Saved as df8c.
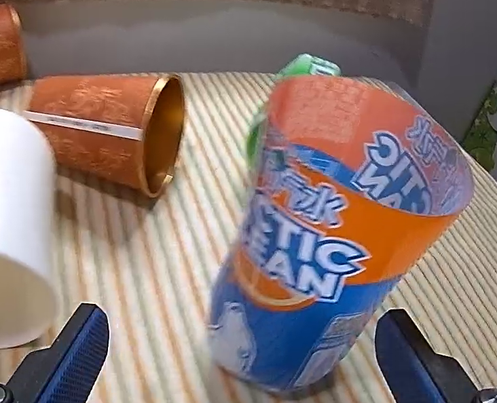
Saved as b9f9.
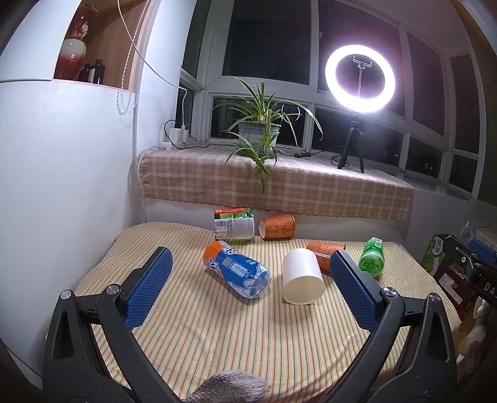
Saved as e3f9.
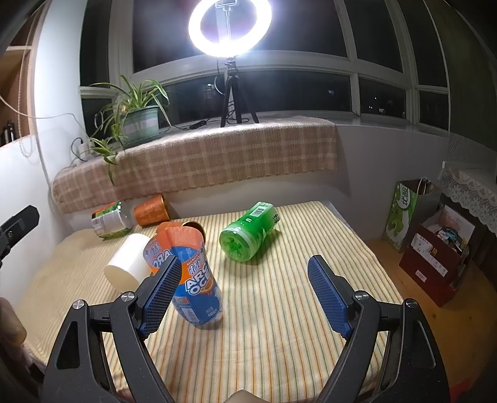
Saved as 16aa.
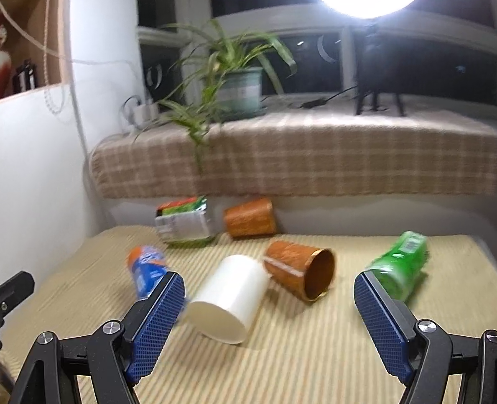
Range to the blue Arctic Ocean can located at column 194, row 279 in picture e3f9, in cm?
17.5cm.
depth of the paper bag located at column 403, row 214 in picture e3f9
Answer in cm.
It's roughly 49.6cm from the lens.
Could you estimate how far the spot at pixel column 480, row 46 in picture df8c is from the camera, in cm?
Close to 57.6cm.
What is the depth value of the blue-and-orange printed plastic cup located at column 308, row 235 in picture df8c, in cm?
About 11.7cm from the camera.
